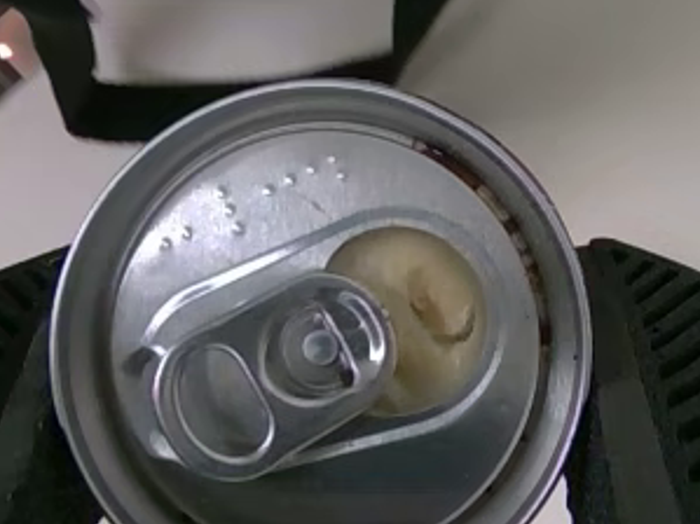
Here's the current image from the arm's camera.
(1) Determine whether the spot at (371, 33) is positioned farther from the camera than the spot at (305, 265). Answer yes or no.
Solution: Yes
(2) Report the depth value at the spot at (12, 19). Give it in centimeters. Number only.
Solution: 36.6
(3) Camera-to-spot at (64, 176) range? Give it in centimeters. Number only.
Solution: 35.7
(4) If you measured straight from the spot at (305, 265) to the spot at (286, 216) with a ruler, what would you get? Give it in centimeters. Number only.
Solution: 0.6
(5) Using depth, how far is the spot at (371, 33) from the spot at (55, 417)? Give it in centimeters. Number only.
Solution: 28.4
(6) What's the depth to the spot at (286, 216)? Give it in centimeters. Number only.
Solution: 9.6
